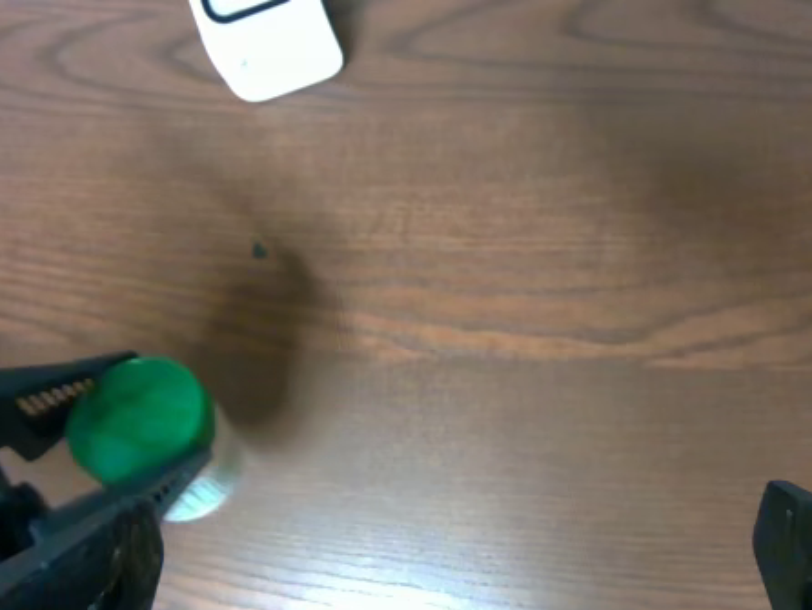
Question: Do you need to move left to be aligned with the green lid at <142, 417>? Return JSON.
Answer: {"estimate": true}

Question: After a 8.9 cm push forward along its pointing axis, is the end effector still shy of the green lid at <142, 417>? Return JSON.
Answer: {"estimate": true}

